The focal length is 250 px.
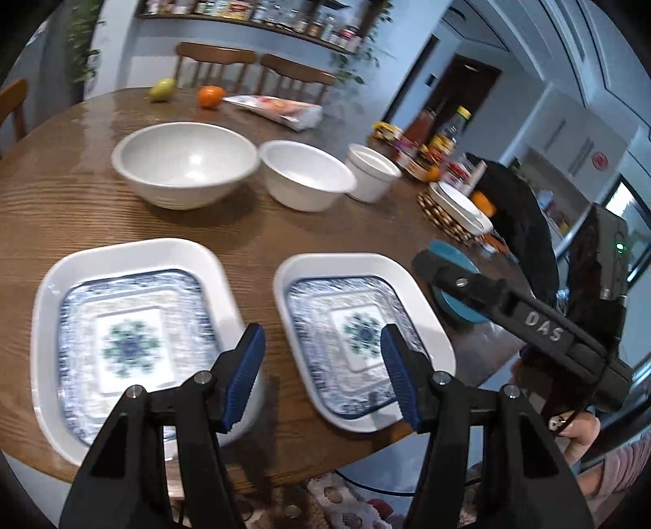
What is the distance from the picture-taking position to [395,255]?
299mm

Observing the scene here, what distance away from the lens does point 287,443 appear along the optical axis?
0.392 ft

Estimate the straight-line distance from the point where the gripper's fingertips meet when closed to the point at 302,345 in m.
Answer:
0.047

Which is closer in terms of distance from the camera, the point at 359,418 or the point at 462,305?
the point at 359,418

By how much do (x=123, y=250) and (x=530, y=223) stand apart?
958mm

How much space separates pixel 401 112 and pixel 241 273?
3683mm

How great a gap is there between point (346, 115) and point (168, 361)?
5.723 feet

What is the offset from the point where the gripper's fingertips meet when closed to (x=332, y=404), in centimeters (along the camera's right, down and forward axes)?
(0.4, 5.7, 1.6)

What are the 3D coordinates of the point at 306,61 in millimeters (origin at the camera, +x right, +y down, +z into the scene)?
(-118, -1191, 1094)

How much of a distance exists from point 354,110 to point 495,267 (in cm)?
147.0

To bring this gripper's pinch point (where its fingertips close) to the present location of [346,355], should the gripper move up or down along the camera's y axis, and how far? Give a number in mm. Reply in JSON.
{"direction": "down", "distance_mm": 32}

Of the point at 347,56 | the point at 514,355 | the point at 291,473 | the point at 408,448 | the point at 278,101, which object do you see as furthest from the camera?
the point at 347,56

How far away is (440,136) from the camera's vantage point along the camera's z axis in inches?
22.28

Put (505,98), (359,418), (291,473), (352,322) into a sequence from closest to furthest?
(291,473) < (359,418) < (352,322) < (505,98)

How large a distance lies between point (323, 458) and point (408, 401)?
88 millimetres

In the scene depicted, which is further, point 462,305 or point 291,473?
point 462,305

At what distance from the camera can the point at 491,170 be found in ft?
1.945

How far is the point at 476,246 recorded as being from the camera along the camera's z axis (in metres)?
0.469

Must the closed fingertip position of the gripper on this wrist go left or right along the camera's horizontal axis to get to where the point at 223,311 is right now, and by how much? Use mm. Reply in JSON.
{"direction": "left", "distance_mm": 69}

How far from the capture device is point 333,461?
0.120 m

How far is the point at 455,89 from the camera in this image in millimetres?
2541

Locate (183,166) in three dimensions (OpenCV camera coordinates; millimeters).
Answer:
(-158, -109, 227)

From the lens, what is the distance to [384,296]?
0.236m

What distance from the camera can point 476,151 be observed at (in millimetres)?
2258

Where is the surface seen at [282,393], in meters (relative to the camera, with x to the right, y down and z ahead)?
(-0.028, 0.081, 0.142)

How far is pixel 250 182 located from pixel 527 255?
80.7cm

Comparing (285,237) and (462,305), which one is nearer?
(285,237)
